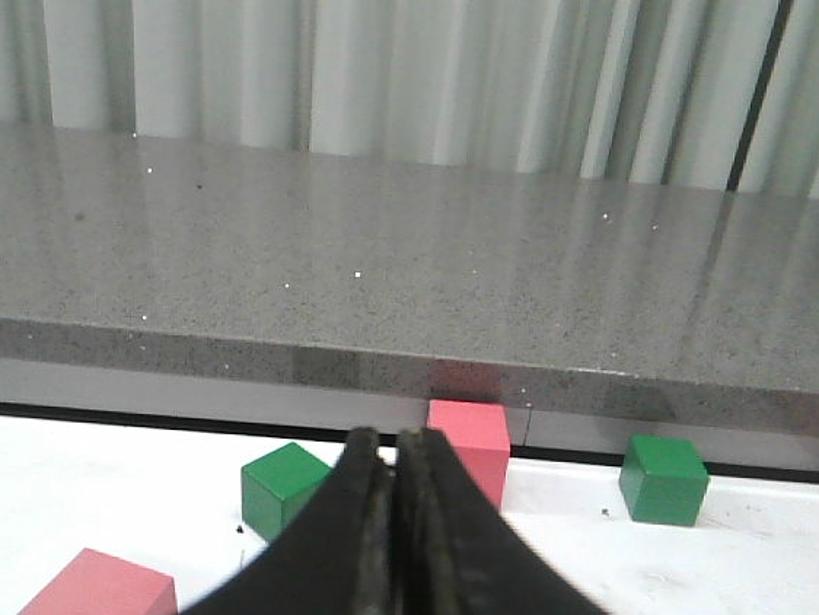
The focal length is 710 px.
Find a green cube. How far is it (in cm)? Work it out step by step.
Location: (663, 477)
Edges: (620, 475), (705, 485)
Size in the image = √((705 − 620)² + (485 − 475)²) = 86 px
Physical size ≈ 6.5 cm
Depth = focal length × physical size / size in the image = 710 × 6.5 / 86 = 53.7 cm
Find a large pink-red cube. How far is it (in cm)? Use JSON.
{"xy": [104, 598], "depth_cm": 37.7}
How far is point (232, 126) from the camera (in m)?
1.141
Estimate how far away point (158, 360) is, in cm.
58.4
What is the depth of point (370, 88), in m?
1.114
